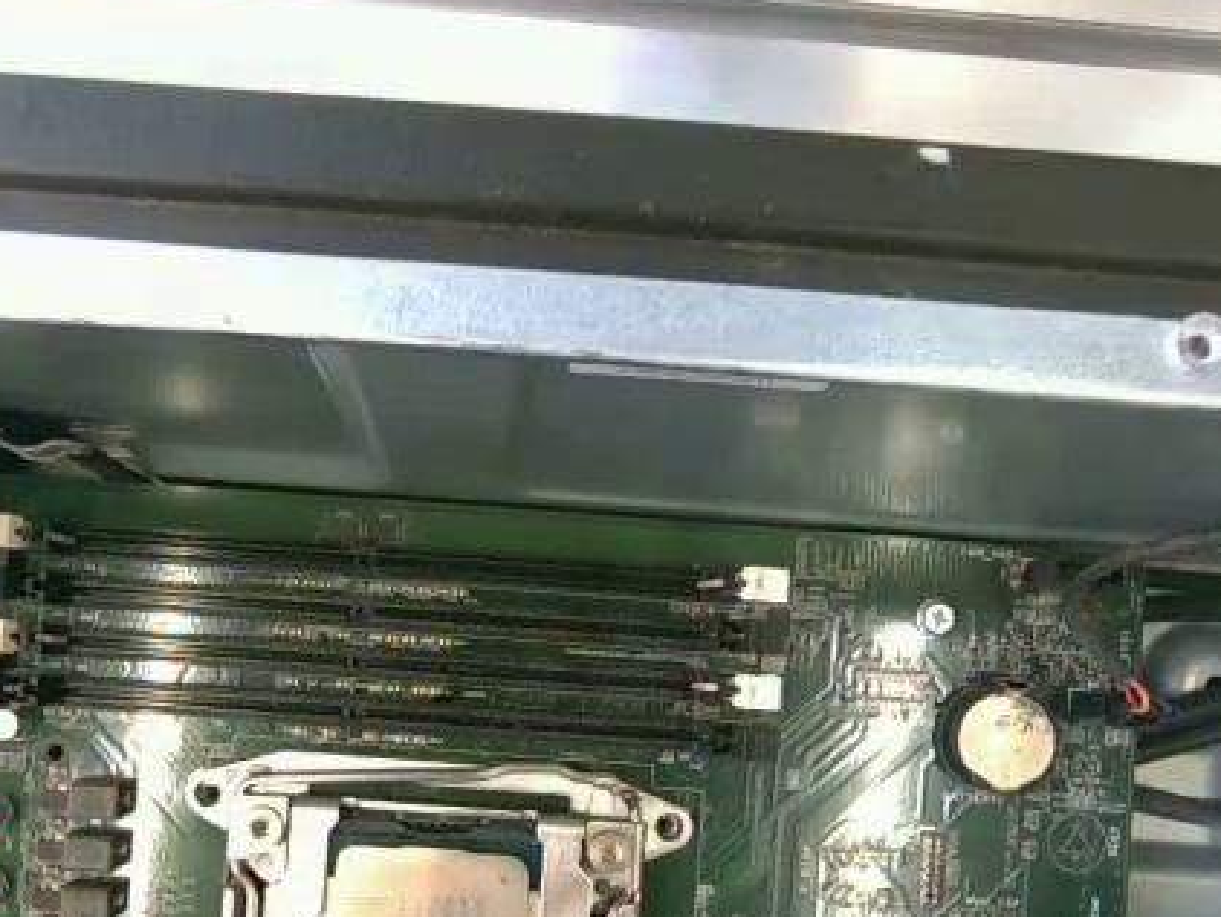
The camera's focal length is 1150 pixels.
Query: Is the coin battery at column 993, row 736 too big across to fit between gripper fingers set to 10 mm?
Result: yes
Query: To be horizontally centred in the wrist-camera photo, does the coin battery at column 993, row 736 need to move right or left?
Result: left
